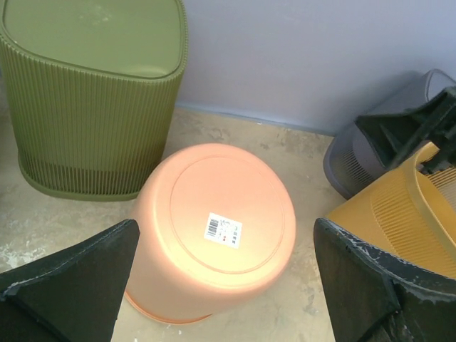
Sideways adjustment for the green bin seen at <94, 53> in centimeters? Leave out the unit. Use signs: + is left.

15.1

The green bin seen at <94, 53>: how far in front of the fingers, along the direction the hand points in centimeters? Leave out the unit.

23.3

